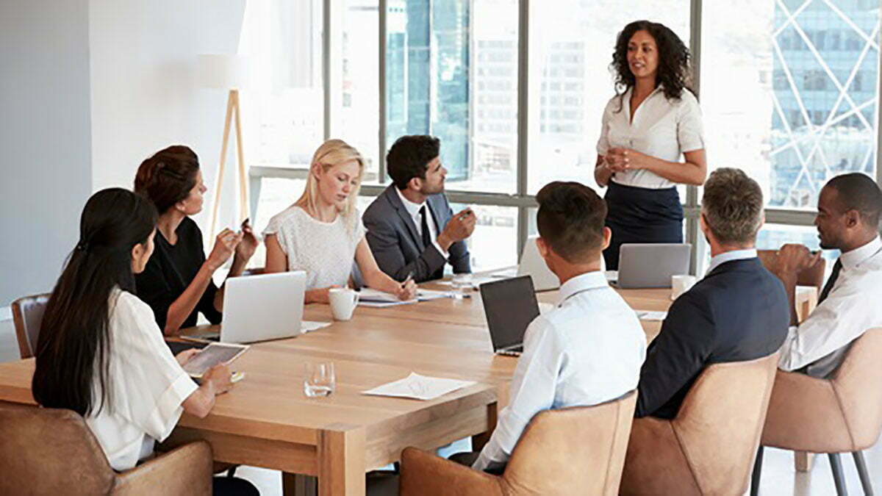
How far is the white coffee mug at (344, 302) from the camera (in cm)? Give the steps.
Endpoints: (343, 287), (343, 321)
Physical size: about 11.4 cm
Size in the image = 321 - 287 = 34 px
Focal length: about 1320 px
Distance from the camera = focal length * physical size / size in the image = 1320 * 11.4 / 34 = 442.6 cm
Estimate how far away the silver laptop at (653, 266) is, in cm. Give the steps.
Endpoints: (618, 266), (690, 265)
Physical size: about 29.4 cm
Size in the image = sqrt((690 - 618)^2 + (266 - 265)^2) = 72 px
Distance from the camera = focal length * physical size / size in the image = 1320 * 29.4 / 72 = 539.0 cm
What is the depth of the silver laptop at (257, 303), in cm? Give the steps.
Endpoints: (221, 310), (304, 310)
Physical size: about 25.8 cm
Size in the image = 304 - 221 = 83 px
Distance from the camera = focal length * physical size / size in the image = 1320 * 25.8 / 83 = 410.3 cm
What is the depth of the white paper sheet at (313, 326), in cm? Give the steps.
Endpoints: (301, 322), (331, 324)
Physical size: about 10.0 cm
Size in the image = sqrt((331 - 301)^2 + (324 - 322)^2) = 30 px
Distance from the camera = focal length * physical size / size in the image = 1320 * 10.0 / 30 = 440.0 cm
